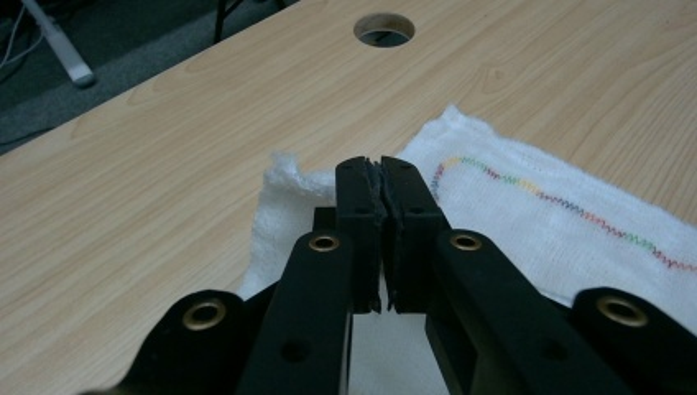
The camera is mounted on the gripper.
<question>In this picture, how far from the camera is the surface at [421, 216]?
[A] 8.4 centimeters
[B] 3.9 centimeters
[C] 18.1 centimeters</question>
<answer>A</answer>
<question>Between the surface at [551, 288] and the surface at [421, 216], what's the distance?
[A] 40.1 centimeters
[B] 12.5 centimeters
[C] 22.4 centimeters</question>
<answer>B</answer>
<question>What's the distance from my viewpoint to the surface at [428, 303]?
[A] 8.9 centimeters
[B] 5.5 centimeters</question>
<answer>A</answer>
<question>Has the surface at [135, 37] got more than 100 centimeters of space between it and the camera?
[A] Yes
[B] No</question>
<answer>A</answer>
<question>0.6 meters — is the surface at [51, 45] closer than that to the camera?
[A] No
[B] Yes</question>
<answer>A</answer>
